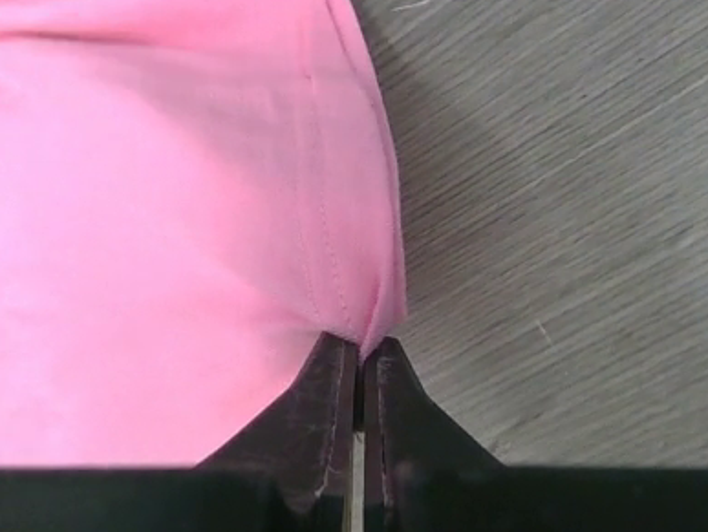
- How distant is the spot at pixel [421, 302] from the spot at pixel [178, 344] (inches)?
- 3.5 in
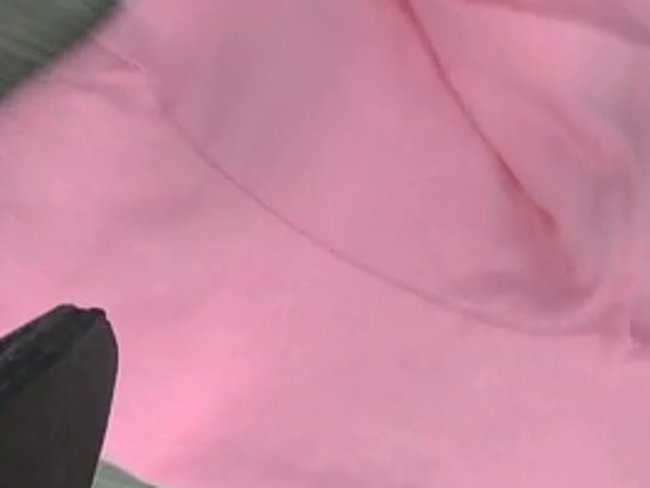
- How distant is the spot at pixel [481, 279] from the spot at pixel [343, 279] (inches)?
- 2.0 in
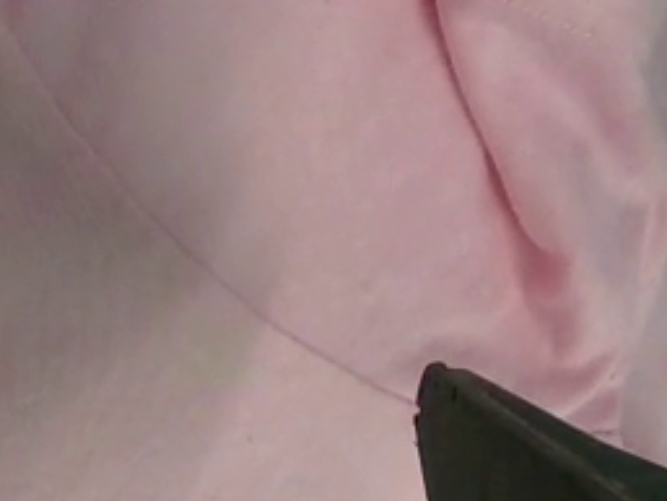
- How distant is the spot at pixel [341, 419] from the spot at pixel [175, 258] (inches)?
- 2.2 in
